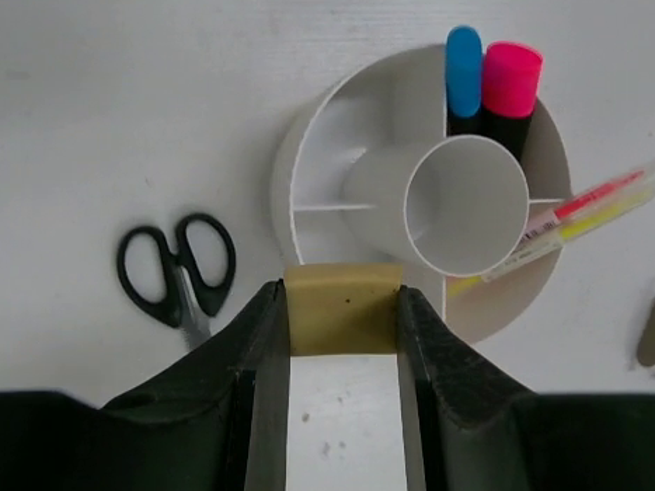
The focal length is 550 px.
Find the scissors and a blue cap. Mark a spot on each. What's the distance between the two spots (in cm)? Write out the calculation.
Scissors: pixel (177, 312), depth ~ 31.2 cm
Blue cap: pixel (463, 59), depth ~ 23.9 cm
Offset in the image plane ~ 19.3 cm
Depth offset = 31.2 - 23.9 = 7.3 cm
Straight-line distance = sqrt(offset in the image plane**2 + depth offset**2) = sqrt(19.3**2 + 7.3**2) = 20.6 cm
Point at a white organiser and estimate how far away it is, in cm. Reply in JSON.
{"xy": [389, 103], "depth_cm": 31.0}
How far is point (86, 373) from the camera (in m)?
0.305
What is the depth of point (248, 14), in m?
0.312
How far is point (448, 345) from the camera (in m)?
0.098
